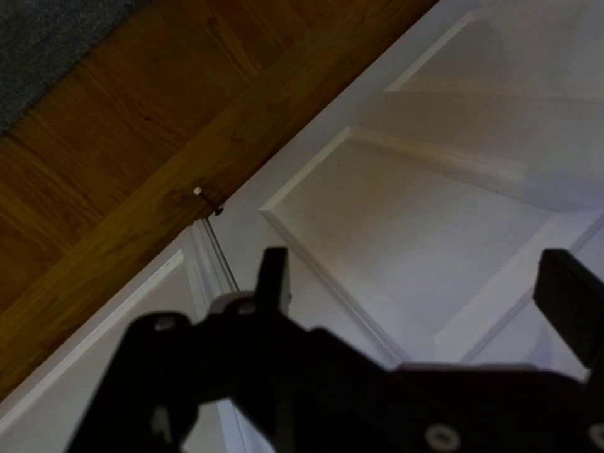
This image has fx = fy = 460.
Q: Give the depth of pixel (36,367) relative to the camera.
[a] 3.598m [b] 1.989m [c] 0.608m [d] 1.100m
A: [d]
Q: Give the depth of pixel (351,105) relative to the camera.
[a] 1.906m [b] 1.017m
A: [b]
Q: Give the depth of pixel (529,82) relative to the camera.
[a] 0.952m [b] 0.397m [c] 0.614m
A: [c]
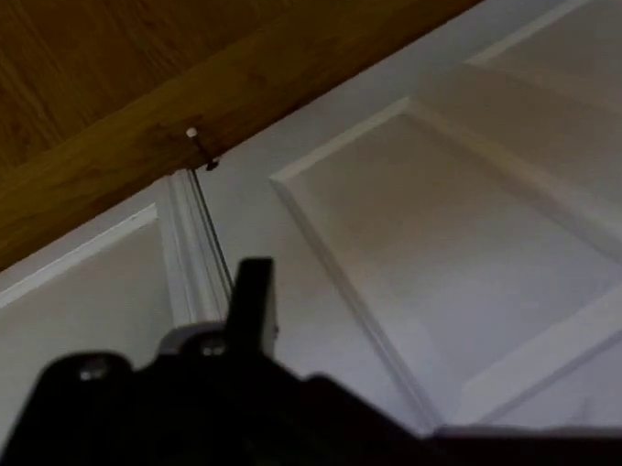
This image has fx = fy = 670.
Q: Give the depth of pixel (257,124) relative to the camera.
[a] 0.696m [b] 1.216m [c] 2.124m [d] 0.398m
A: [b]
Q: Give the depth of pixel (50,223) relative to the camera.
[a] 1.189m [b] 2.455m
A: [a]
Q: Give the depth of pixel (496,309) relative to the camera.
[a] 0.188m [b] 0.328m [c] 1.000m [d] 0.573m
A: [d]
